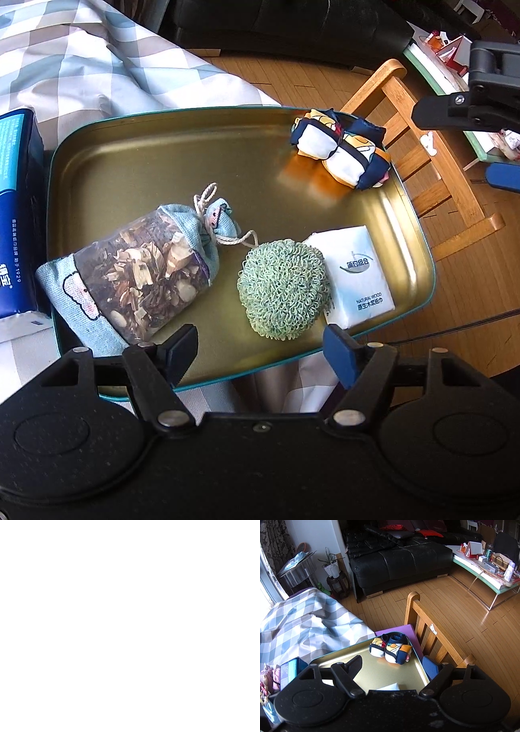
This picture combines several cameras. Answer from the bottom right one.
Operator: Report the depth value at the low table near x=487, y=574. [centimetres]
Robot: Looks like 71.3 cm.
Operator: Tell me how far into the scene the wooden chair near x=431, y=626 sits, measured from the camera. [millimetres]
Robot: The camera is 274 mm from the wooden chair near x=431, y=626.
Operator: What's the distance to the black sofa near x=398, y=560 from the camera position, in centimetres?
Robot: 87.5 cm from the camera.
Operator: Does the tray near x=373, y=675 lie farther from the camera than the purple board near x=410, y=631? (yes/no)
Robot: no
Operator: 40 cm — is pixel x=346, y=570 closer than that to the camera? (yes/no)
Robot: no
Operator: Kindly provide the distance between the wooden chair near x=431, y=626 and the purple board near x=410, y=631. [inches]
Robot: Close to 3.2 in.
